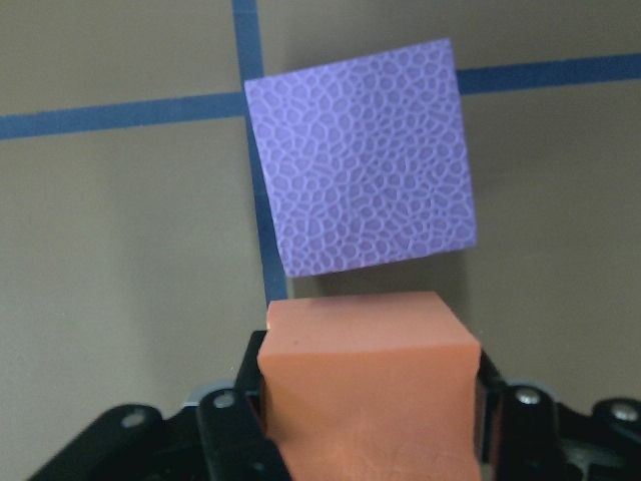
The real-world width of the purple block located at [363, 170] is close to 59 mm.
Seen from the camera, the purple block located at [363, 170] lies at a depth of 136 mm.
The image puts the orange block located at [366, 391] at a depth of 128 mm.
